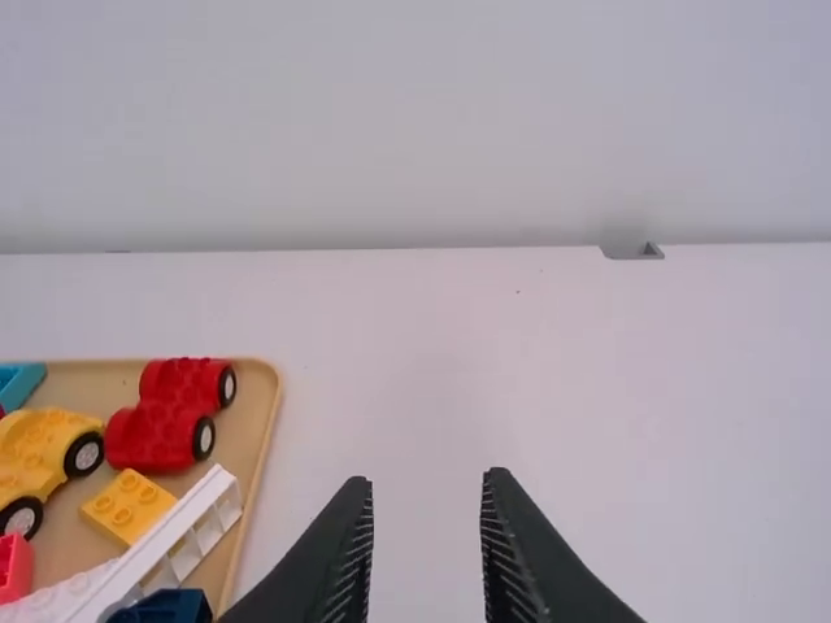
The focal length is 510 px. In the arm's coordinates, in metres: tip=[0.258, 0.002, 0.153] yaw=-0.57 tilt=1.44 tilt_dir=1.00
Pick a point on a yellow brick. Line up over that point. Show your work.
Yellow brick: pixel (126, 506)
Spot straight below the gripper: below the image
Offset right in the image ~ -0.172 m
Offset up in the image ~ 0.116 m
Image right, in the arm's axes = (cos(yaw), sin(yaw)) = (cos(-0.57), sin(-0.57)) = (0.842, -0.540)
Image up, in the arm's axes = (-sin(yaw), cos(yaw)) = (0.540, 0.842)
Move = offset right * image right + offset up * image up = -0.172 * (0.842, -0.540) + 0.116 * (0.540, 0.842) = (-0.082, 0.191) m
Goal = tip + move = (0.258, 0.002) + (-0.082, 0.191) = (0.176, 0.193) m
Length of the move = sqrt((-0.082)**2 + 0.191**2) = 0.208 m
Lined up before the move (within 0.02 m)? 0.208 >= 0.02, so no
